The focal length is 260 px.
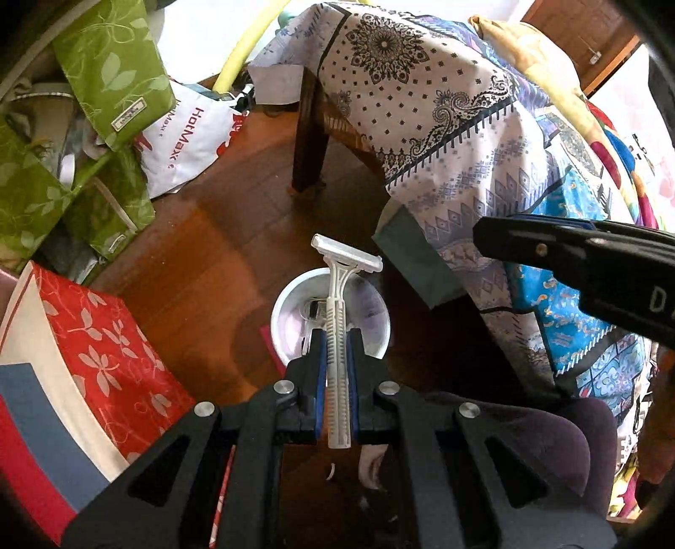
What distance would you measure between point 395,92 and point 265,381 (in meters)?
0.57

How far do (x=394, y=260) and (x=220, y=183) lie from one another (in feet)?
1.65

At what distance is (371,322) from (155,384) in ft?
1.40

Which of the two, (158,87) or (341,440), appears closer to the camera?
(341,440)

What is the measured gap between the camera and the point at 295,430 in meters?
0.07

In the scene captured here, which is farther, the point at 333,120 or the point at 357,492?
the point at 357,492

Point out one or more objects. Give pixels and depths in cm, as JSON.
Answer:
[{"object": "white disposable razor", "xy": [338, 321], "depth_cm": 12.6}, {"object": "small white bin", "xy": [282, 313], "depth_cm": 39.2}]

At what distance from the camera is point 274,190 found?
644 mm

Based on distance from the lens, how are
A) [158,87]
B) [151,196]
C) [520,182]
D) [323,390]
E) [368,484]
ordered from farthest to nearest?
[151,196] > [368,484] > [158,87] > [520,182] > [323,390]

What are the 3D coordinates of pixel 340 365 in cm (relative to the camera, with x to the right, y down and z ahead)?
(0.1, 4.2, 11.4)

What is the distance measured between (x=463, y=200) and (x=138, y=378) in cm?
55.2

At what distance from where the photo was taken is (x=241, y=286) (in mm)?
562

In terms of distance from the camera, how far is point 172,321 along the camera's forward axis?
503mm

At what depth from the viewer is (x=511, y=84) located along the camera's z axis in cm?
17.8

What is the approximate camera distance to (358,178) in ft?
2.33

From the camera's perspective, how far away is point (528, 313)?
0.833 feet

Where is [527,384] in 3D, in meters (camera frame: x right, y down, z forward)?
(0.311, 0.185, 0.310)

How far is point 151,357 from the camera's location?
427 millimetres
